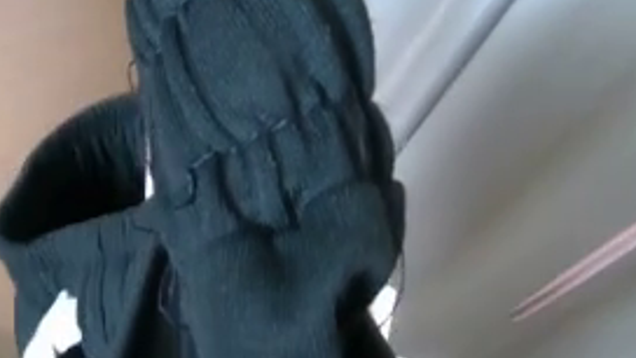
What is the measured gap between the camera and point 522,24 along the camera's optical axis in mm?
874

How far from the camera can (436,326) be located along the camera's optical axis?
4.144ft

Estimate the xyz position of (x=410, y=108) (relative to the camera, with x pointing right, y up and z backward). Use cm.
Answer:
(12.1, 9.5, -110.0)

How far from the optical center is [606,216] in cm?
87.7

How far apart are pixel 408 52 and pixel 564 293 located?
1.199 feet

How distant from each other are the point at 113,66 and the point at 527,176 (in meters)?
0.85

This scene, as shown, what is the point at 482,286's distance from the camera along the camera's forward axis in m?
1.12

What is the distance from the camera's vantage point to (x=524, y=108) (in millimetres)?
917

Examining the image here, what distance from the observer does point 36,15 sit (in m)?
1.46

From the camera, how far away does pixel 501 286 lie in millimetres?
1082

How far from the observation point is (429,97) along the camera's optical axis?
1053mm

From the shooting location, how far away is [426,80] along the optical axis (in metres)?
1.05

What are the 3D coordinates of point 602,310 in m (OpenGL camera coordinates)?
(0.326, -0.156, -0.938)

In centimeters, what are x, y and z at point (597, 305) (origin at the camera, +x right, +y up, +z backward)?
(32.2, -15.1, -94.1)
